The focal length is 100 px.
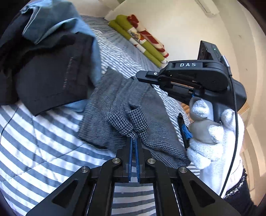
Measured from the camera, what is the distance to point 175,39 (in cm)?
127.3

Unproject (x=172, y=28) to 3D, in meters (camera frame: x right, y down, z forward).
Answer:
(0.617, -1.339, 1.137)

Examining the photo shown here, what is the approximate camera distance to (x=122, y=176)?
0.062 meters

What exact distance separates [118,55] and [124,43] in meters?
0.462

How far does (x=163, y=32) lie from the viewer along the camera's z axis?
3.971 ft

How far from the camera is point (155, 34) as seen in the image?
1249 millimetres

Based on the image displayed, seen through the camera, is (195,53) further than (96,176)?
Yes

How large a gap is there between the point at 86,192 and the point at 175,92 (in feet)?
0.587

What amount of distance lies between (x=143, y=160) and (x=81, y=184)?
2.09 inches

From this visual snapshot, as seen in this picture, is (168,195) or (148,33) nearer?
(168,195)

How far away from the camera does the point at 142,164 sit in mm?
74

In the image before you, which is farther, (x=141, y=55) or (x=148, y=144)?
(x=141, y=55)

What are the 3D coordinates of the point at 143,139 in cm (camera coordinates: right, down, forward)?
(1.3, 3.7, 13.5)

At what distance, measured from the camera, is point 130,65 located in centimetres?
39.9

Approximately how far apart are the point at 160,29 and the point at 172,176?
70.41 inches

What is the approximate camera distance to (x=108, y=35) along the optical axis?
50.9 cm

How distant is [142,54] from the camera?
1008 millimetres

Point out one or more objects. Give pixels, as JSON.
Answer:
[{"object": "striped bed cover", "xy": [41, 149]}]
